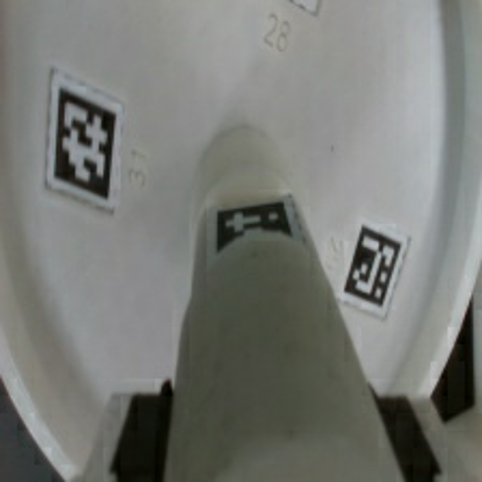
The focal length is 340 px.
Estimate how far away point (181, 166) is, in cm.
13.4
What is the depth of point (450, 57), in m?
0.13
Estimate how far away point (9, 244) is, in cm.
13.1
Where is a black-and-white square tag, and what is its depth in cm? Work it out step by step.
Location: (87, 123)
Endpoints: (50, 139), (119, 142)
Size in the image = √((119 − 50)² + (142 − 139)²) = 69 px
True size ≈ 2.4 cm
Depth = focal length × true size ÷ size in the image = 340 × 2.4 ÷ 69 = 11.8 cm
